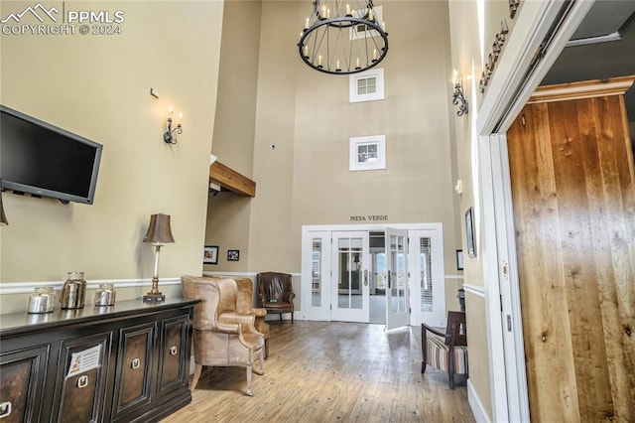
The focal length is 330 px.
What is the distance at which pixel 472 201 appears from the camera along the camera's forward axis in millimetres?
2754

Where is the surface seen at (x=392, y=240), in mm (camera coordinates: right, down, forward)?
(1559, 609, 6855)

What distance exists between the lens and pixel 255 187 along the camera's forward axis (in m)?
7.51

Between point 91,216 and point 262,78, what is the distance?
20.4ft

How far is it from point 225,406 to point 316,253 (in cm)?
484

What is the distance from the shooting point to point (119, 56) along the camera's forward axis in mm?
2887

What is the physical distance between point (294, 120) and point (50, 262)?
6.59 metres

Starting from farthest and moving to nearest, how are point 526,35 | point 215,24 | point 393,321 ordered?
point 393,321
point 215,24
point 526,35

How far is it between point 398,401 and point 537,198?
2.17 metres

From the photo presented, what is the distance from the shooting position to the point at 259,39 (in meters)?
8.05

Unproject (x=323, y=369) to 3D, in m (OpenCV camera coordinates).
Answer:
(0.08, 1.90, 3.96)

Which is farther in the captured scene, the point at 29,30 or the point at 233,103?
the point at 233,103

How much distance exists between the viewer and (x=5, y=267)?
80.4 inches

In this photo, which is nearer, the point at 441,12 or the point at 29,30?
the point at 29,30

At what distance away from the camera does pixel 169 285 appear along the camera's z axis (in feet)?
11.3

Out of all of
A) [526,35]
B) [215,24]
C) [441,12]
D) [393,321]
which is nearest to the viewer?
[526,35]

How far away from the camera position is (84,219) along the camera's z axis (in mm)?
2570

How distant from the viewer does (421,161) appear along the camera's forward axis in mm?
7273

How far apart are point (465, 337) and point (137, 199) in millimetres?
3596

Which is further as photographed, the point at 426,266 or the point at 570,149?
the point at 426,266

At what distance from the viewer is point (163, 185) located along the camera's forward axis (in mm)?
3424

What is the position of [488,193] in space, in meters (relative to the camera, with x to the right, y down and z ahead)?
(1.17, -0.13, 2.25)

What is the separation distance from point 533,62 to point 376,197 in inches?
235
